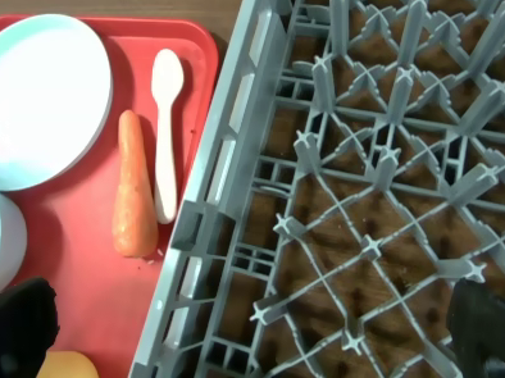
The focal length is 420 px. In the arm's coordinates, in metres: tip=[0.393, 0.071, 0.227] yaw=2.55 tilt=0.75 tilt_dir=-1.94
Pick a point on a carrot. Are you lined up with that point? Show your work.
Carrot: pixel (133, 222)
Spot straight below the gripper: (312, 284)
Error right in the image ≈ -0.135 m
Error up in the image ≈ 0.044 m
Image right, in the arm's axes = (cos(yaw), sin(yaw)) = (cos(2.55), sin(2.55)) = (-0.830, 0.558)
Image up, in the arm's axes = (-sin(yaw), cos(yaw)) = (-0.558, -0.830)
Move = error right × image right + error up × image up = -0.135 × (-0.830, 0.558) + 0.044 × (-0.558, -0.830) = (0.087, -0.112) m
Goal = tip + move = (0.393, 0.071) + (0.087, -0.112) = (0.480, -0.041) m
Distance to move = √(0.087² + (-0.112)²) = 0.142 m
Lined up (within 0.02 m)? 0.142 ≥ 0.02, so no
